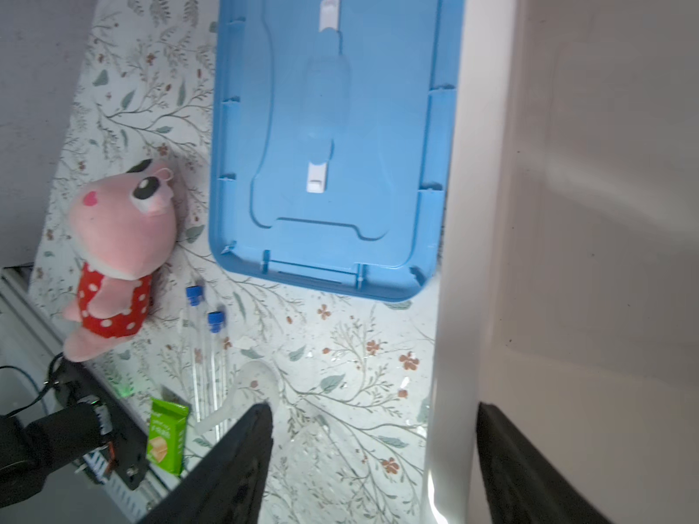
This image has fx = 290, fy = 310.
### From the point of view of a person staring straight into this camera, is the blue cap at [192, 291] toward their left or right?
Right.

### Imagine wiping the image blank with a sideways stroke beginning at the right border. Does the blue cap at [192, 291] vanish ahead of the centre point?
No.

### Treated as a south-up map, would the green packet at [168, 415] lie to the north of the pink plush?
Yes.

